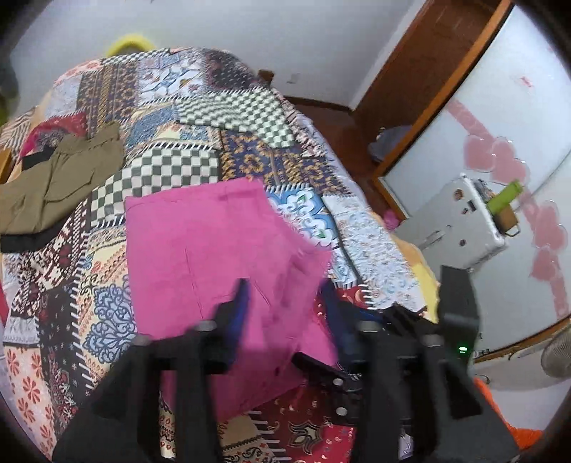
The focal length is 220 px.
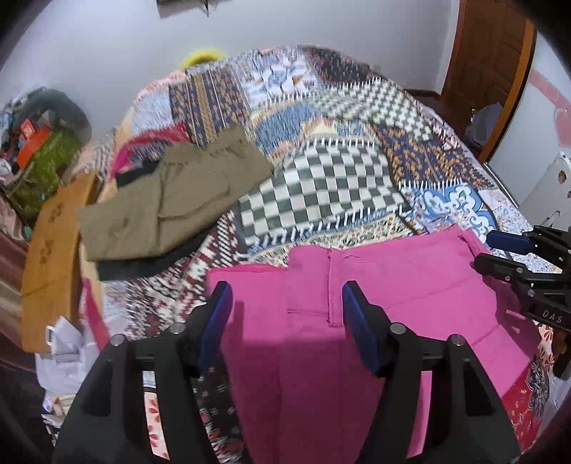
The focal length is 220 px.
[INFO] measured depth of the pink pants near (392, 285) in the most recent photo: 13.3 centimeters.
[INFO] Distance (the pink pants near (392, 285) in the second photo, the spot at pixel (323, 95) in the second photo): 38.0 centimeters.
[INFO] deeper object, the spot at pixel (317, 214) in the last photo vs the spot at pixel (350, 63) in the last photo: The spot at pixel (350, 63) in the last photo.
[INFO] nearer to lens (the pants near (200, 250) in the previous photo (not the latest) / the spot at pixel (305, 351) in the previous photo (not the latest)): The spot at pixel (305, 351) in the previous photo (not the latest).
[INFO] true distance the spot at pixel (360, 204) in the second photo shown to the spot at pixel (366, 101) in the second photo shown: 32.1 centimeters.
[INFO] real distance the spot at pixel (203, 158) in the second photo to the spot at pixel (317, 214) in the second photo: 22.0 centimeters.
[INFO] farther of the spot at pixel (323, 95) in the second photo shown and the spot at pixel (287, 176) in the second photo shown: The spot at pixel (323, 95) in the second photo shown.
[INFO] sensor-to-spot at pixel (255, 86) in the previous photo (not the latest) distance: 48.4 centimeters.
